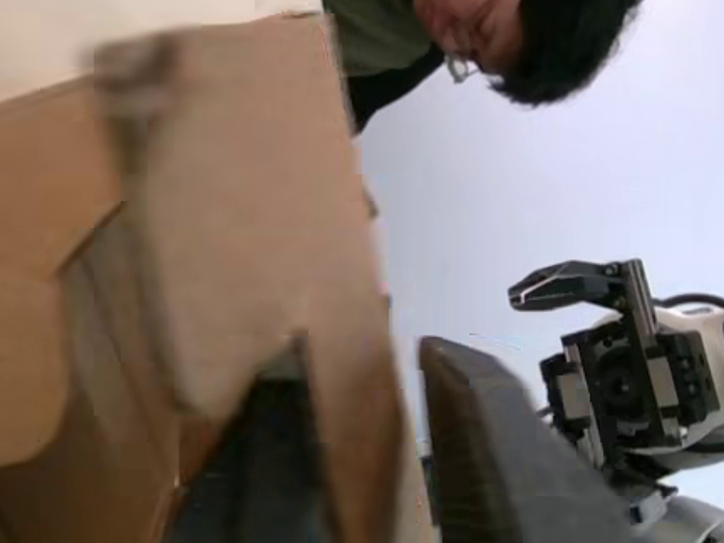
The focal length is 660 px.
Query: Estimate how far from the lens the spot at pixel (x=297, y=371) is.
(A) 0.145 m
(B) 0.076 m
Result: B
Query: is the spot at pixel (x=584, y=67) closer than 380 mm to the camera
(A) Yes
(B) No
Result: B
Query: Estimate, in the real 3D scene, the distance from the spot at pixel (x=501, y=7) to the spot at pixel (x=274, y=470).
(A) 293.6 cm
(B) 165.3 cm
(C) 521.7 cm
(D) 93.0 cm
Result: D
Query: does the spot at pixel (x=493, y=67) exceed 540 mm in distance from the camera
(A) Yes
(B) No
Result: A
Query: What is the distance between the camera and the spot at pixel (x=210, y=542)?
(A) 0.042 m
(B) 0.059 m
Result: B
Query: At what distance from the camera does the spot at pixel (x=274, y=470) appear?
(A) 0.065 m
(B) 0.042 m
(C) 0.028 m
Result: A
